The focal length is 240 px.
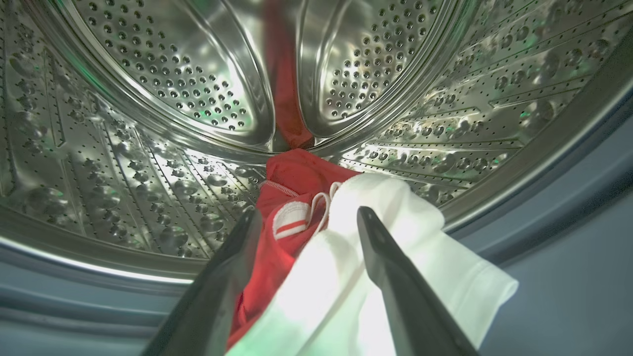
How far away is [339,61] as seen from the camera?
1.135ft

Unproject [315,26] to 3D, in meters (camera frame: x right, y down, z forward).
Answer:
(-0.002, -0.210, 0.303)

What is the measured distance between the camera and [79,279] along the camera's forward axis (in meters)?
0.123

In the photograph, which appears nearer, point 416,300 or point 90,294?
point 416,300

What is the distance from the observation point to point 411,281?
0.227 feet

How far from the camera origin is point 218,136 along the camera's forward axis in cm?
38.9

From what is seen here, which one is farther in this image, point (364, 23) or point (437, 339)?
point (364, 23)

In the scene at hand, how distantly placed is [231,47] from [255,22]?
0.154 feet

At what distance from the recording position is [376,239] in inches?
3.39

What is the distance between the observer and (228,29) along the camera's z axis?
29.8cm

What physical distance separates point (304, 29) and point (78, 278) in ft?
1.087

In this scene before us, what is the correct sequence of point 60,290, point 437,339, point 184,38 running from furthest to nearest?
point 184,38 → point 60,290 → point 437,339

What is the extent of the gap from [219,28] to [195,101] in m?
0.107

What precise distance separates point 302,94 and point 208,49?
0.139m

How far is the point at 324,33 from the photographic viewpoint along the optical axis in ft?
1.026

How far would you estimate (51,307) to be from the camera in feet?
0.360

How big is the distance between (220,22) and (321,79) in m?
0.151

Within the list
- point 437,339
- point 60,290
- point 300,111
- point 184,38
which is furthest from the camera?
point 300,111

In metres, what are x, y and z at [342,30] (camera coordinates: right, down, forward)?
(0.035, -0.213, 0.315)

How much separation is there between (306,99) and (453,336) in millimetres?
366

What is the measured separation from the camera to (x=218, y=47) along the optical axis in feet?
1.022

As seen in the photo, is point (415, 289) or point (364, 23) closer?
point (415, 289)

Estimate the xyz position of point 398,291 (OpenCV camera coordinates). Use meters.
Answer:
(0.024, 0.029, 0.069)
